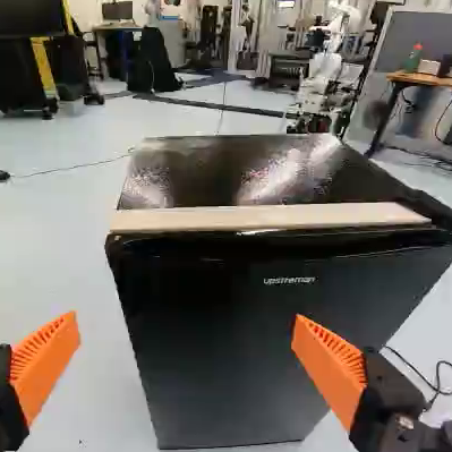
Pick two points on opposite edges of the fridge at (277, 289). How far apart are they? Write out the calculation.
Actual span ≈ 46.6 cm
Edges: (118, 295), (434, 284)
Apparent span = √((434 − 118)² + (295 − 284)²) = 316 px
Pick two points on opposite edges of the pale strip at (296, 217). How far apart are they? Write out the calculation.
Actual span ≈ 43.1 cm
Edges: (110, 223), (419, 214)
Apparent span = √((419 − 110)² + (223 − 214)²) = 309 px
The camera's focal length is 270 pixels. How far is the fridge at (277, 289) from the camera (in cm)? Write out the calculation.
Depth = focal length × actual span ÷ apparent span = 270 × 46.6 ÷ 316 = 39.8 cm
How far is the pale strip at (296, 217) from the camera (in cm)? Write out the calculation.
Depth = focal length × actual span ÷ apparent span = 270 × 43.1 ÷ 309 = 37.7 cm
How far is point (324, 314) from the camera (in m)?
0.428
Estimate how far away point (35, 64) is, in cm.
339.5
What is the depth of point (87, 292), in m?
1.313
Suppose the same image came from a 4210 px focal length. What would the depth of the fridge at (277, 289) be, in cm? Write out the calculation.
Depth = focal length × actual span ÷ apparent span = 4210 × 46.6 ÷ 316 = 620.8 cm
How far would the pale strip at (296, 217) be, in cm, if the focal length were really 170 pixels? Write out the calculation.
Depth = focal length × actual span ÷ apparent span = 170 × 43.1 ÷ 309 = 23.7 cm
